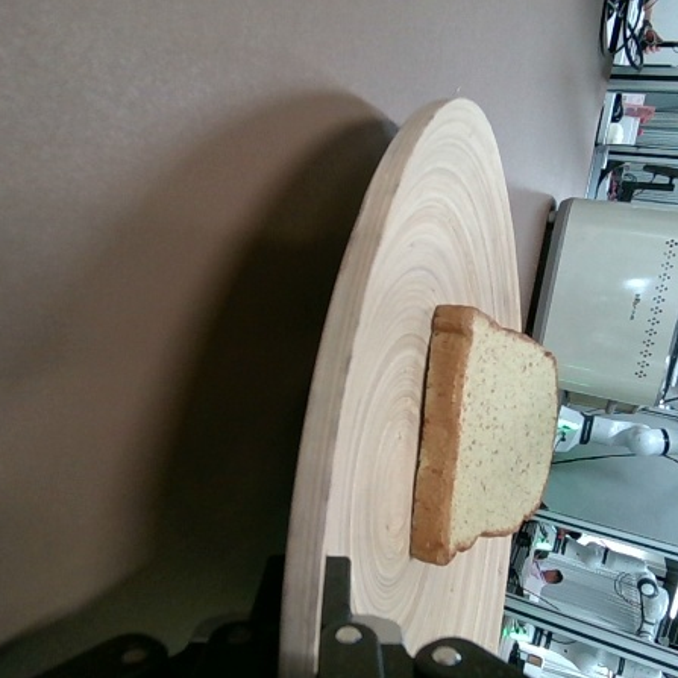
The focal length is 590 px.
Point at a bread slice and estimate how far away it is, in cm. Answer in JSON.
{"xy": [493, 389], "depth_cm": 23.7}
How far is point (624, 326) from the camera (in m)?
0.712
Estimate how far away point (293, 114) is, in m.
0.158
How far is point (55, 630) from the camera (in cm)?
11.7
